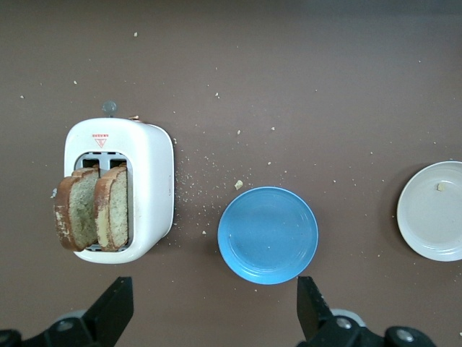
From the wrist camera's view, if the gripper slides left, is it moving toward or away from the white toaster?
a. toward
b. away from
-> a
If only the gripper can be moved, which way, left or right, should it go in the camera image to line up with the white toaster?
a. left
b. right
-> a
